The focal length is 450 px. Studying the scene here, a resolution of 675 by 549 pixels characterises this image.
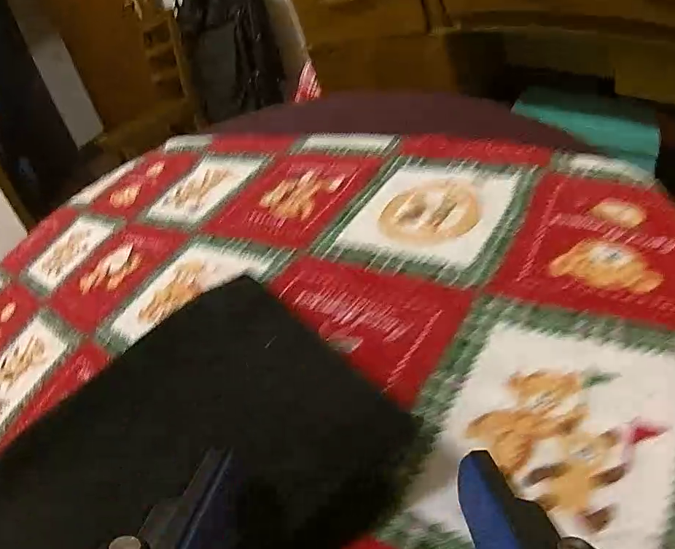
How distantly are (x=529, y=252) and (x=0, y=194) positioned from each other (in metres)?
2.611

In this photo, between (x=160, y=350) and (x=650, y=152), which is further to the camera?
(x=650, y=152)

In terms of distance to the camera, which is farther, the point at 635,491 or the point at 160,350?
the point at 160,350

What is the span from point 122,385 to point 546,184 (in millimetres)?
220

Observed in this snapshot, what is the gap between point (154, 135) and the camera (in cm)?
166.5

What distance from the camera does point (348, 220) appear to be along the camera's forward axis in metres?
0.235

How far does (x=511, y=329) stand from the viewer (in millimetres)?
151

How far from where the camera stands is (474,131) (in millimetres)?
282

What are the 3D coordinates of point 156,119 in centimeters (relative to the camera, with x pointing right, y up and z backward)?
(-72.7, 65.2, -164.5)

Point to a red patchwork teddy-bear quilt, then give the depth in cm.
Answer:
(595, 314), 14.3 cm

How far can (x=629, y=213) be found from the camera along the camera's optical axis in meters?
0.177

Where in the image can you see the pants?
(209, 380)

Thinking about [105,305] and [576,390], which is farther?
[105,305]

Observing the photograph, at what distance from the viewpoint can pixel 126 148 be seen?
5.178ft

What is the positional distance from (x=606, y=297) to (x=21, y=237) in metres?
2.680

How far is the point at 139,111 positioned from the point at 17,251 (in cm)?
201.9

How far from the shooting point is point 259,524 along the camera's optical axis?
11.0 centimetres

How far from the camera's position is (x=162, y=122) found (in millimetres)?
1662

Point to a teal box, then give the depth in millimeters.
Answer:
[588,121], 673 millimeters

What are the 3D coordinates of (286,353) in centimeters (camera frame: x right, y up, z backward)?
(-1.9, -2.9, -16.3)
